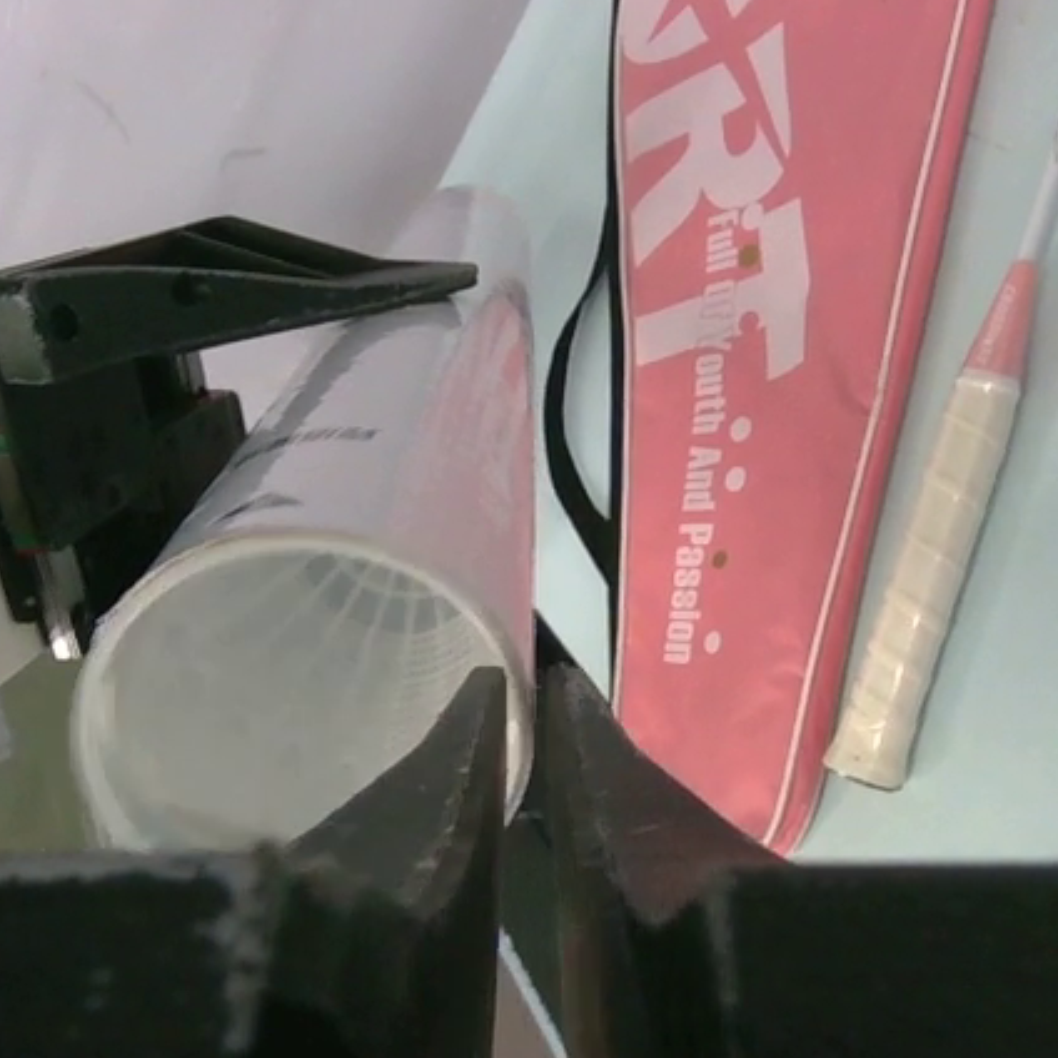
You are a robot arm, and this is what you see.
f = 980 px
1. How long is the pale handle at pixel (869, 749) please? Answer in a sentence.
I'd say 0.160 metres.
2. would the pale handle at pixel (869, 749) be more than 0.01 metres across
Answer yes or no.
Yes
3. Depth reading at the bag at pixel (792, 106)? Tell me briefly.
Approximately 0.456 metres.
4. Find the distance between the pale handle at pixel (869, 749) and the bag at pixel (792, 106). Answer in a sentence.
The distance is about 0.299 metres.
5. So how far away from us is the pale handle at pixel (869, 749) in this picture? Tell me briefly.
0.376 metres, roughly.
